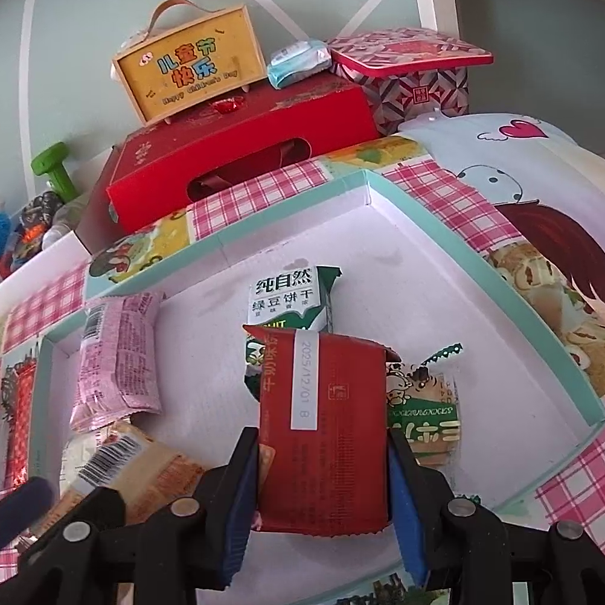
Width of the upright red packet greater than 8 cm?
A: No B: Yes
A
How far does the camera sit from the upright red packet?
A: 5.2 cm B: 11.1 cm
B
